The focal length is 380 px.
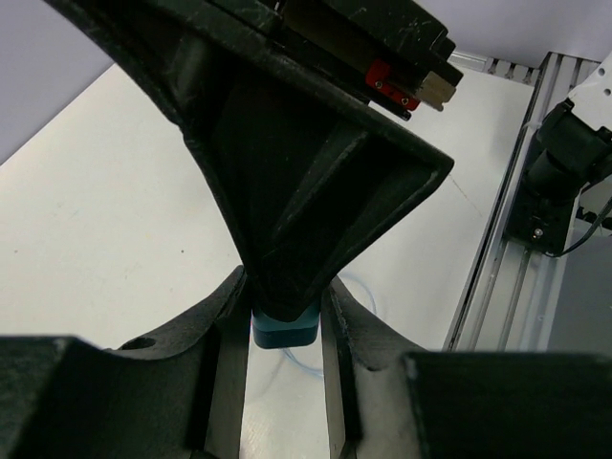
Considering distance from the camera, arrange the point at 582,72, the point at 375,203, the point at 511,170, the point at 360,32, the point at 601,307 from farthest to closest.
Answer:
the point at 582,72
the point at 511,170
the point at 601,307
the point at 375,203
the point at 360,32

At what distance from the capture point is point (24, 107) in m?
0.580

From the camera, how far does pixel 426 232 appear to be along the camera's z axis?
0.488 meters

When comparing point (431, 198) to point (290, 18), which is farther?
point (431, 198)

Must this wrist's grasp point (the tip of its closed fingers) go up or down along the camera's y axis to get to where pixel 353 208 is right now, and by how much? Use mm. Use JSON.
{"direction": "up", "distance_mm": 24}

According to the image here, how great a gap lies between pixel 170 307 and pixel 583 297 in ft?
1.616

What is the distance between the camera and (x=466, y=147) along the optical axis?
0.551 meters

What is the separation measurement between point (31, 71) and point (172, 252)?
14.77 inches

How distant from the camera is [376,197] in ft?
0.346

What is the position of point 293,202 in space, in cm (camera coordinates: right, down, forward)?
(-0.3, -0.8, 10.4)

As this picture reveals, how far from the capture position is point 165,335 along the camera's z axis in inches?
3.17

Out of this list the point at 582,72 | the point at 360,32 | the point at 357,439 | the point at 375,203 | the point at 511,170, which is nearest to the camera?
the point at 357,439

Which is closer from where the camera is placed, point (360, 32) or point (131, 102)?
point (360, 32)

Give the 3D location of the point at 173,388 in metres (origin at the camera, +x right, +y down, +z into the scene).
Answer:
(-0.019, 0.023, 0.054)

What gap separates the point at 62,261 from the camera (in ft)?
1.631

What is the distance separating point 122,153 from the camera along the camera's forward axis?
0.582 m

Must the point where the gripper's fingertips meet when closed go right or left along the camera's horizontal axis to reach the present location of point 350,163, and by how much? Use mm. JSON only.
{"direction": "right", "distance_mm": 18}

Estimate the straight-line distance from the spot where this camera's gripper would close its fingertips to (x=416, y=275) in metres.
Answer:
0.345

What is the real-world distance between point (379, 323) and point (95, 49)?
2.479ft

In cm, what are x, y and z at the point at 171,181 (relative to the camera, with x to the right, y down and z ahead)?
(-19.6, -7.5, 55.1)

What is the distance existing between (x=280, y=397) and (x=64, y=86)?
2.003 ft

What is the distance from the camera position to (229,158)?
0.314 feet

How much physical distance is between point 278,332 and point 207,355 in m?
0.070

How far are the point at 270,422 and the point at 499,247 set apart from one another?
0.345 m

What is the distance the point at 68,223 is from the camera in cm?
52.5

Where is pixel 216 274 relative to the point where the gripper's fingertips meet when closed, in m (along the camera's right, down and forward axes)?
(-0.106, 0.037, 0.327)
